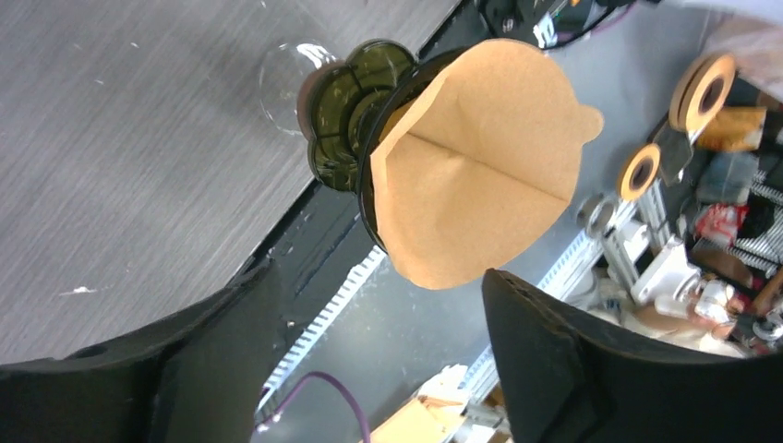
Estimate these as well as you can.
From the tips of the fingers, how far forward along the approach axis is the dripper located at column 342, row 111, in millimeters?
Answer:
104
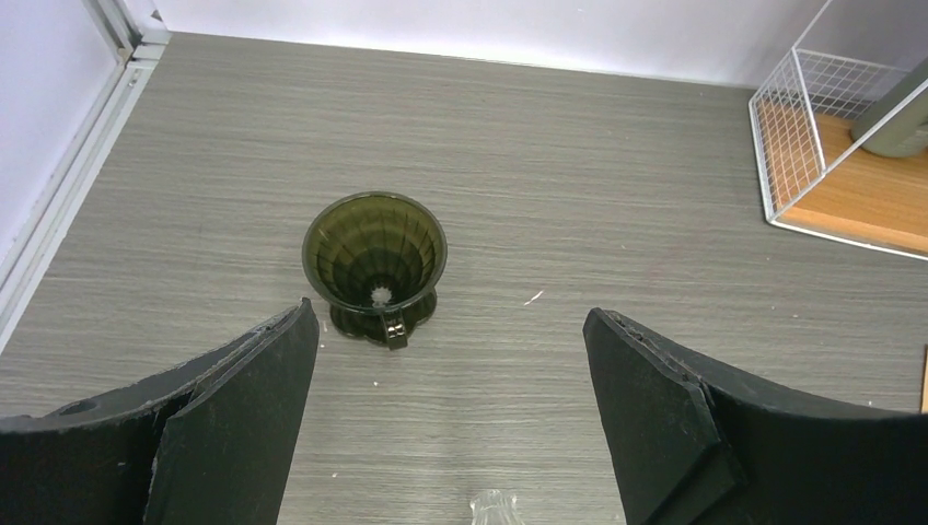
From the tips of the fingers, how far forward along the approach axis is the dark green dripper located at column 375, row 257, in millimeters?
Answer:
184
